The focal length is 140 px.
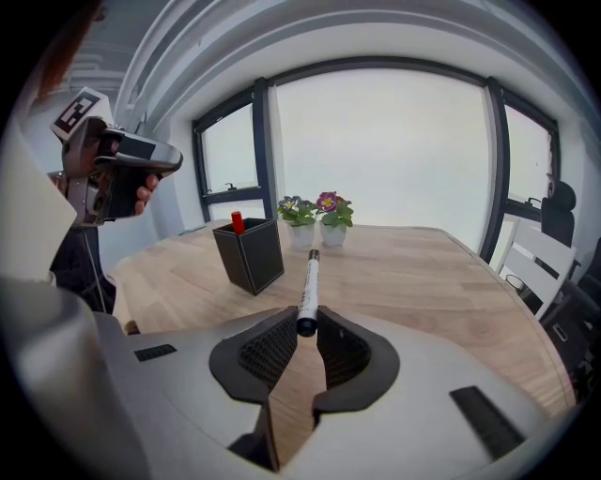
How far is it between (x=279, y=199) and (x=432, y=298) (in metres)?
1.092

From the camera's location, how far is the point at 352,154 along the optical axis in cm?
79.2

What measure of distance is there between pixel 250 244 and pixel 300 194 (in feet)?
2.889

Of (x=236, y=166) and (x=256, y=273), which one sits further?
(x=236, y=166)

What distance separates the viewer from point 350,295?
22.3 cm

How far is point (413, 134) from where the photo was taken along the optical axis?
61.0 centimetres

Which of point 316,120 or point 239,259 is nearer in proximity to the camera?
point 239,259

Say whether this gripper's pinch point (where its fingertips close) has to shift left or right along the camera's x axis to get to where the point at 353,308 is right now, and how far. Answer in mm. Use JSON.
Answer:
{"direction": "right", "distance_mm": 78}

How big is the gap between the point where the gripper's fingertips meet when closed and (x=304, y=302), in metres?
0.007

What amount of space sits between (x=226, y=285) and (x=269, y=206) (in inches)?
33.40

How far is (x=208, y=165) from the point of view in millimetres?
1211

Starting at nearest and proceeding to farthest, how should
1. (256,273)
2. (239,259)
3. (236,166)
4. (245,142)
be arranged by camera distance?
(239,259) < (256,273) < (245,142) < (236,166)

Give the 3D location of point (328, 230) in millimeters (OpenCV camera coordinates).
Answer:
(58, -24, 379)

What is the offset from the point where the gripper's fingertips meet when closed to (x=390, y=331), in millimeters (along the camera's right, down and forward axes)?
(55, 0, -41)

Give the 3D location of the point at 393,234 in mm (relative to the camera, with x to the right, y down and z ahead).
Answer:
(310, -15, 459)

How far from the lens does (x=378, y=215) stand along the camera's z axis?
0.876m

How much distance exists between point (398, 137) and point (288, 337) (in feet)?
3.445

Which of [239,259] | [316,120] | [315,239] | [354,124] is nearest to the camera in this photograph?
[239,259]

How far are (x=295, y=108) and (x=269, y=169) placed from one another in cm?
48.6

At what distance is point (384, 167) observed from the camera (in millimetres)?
753

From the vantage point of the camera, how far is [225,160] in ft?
3.663

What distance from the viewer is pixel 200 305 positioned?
0.209 m

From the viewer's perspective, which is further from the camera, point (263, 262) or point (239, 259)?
point (263, 262)

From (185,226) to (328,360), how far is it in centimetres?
170.3

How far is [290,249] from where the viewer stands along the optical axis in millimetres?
407

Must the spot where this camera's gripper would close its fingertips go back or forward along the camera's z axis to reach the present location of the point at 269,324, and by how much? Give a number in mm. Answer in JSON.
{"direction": "back", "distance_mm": 31}

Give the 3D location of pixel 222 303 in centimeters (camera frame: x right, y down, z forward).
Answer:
(-15.0, 11.4, 21.7)
